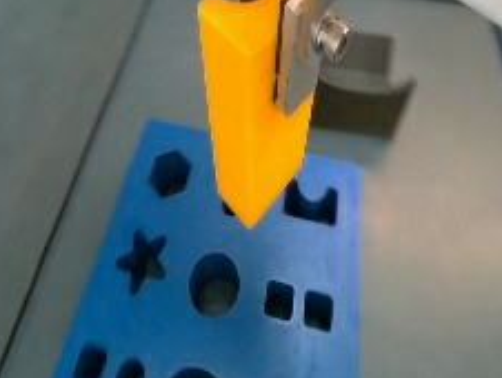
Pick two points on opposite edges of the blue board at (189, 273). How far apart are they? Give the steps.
Actual span ≈ 23.2 cm
Endpoints: (92, 273), (358, 273)
Span in the image = 358 − 92 = 266 px
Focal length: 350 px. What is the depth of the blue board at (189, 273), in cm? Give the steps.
Distance = focal length × actual span ÷ span in the image = 350 × 23.2 ÷ 266 = 30.5 cm
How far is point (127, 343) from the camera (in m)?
0.275
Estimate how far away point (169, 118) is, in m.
0.443
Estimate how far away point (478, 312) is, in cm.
33.5
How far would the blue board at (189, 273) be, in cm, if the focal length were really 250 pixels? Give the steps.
Distance = focal length × actual span ÷ span in the image = 250 × 23.2 ÷ 266 = 21.8 cm
